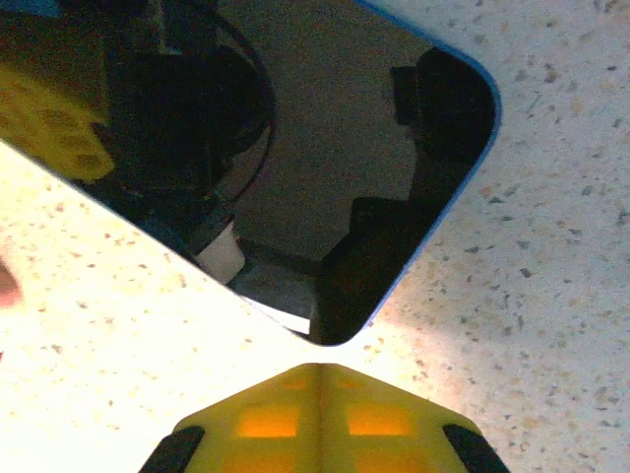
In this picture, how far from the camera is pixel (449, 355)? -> 10.6 cm
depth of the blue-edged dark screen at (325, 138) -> 9.6 cm
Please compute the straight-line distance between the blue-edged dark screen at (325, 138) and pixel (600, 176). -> 6.3 cm
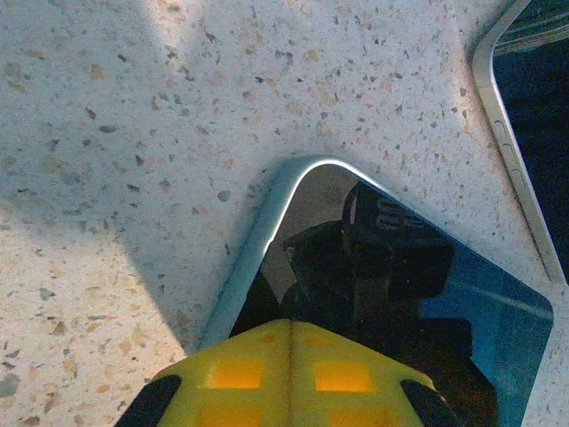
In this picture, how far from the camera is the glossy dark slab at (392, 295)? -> 11.0 cm
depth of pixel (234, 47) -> 9.2 cm
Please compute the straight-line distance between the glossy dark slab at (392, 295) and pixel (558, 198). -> 12.3 cm
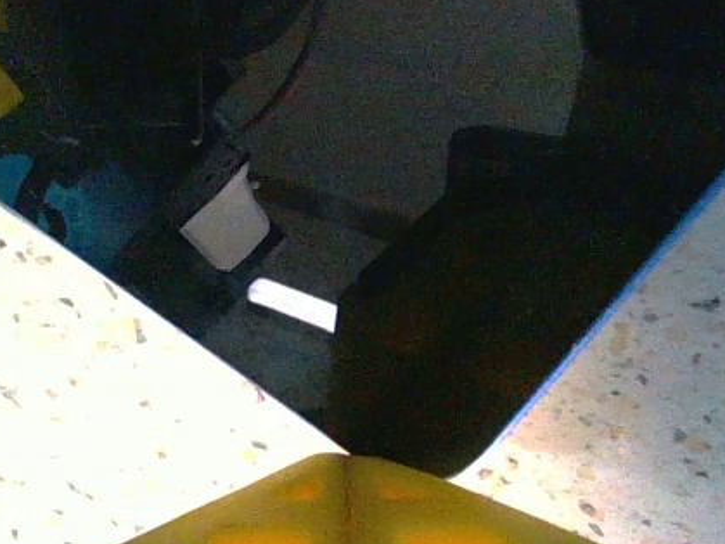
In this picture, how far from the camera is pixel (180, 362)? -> 11.3 cm
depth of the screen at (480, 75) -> 8.2 cm
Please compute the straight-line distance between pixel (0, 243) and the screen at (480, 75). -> 8.6 cm
